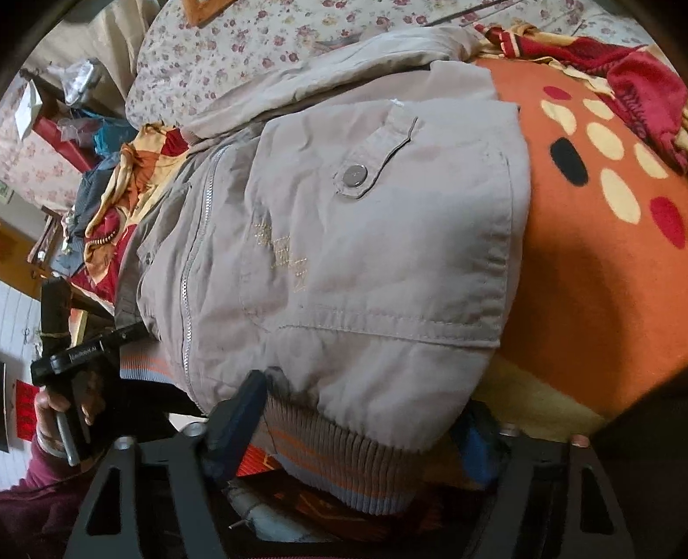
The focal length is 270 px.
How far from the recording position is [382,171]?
0.14 metres

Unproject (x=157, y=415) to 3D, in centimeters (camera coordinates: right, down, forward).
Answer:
(-25.8, 17.9, 26.9)

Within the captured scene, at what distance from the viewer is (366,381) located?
90 mm

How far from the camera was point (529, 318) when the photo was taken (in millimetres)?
95

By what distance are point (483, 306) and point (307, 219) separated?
0.11 metres

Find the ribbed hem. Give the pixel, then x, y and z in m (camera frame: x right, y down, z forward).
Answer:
(344, 453), at (0.000, 0.072, 0.095)

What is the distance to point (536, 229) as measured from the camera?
0.340 feet

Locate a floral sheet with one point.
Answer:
[265, 47]

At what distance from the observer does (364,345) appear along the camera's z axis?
9.3 centimetres

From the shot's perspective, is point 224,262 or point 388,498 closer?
point 388,498

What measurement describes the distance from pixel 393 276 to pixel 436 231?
22mm

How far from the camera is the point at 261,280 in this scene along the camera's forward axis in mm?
157

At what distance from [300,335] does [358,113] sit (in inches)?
5.59

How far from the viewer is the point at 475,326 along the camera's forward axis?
3.15 inches

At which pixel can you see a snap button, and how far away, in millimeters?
[355, 175], 148 millimeters

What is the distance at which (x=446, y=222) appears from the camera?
0.296 ft

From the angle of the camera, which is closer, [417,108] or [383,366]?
[383,366]

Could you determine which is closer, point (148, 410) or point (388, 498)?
point (388, 498)

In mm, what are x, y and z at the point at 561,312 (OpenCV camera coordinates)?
(95, 12, 88)

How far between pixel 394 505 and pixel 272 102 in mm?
330
